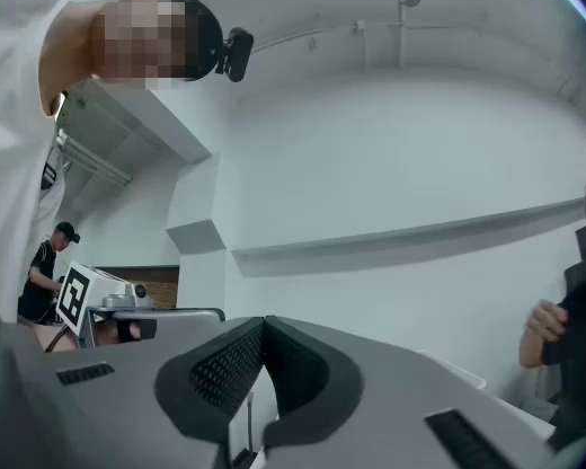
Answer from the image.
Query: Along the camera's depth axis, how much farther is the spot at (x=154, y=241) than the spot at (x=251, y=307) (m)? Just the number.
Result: 0.236
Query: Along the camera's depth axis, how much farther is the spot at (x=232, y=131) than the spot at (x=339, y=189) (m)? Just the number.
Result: 0.393
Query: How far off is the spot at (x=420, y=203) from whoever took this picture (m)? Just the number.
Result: 0.845
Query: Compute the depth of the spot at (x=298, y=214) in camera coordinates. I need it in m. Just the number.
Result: 0.971
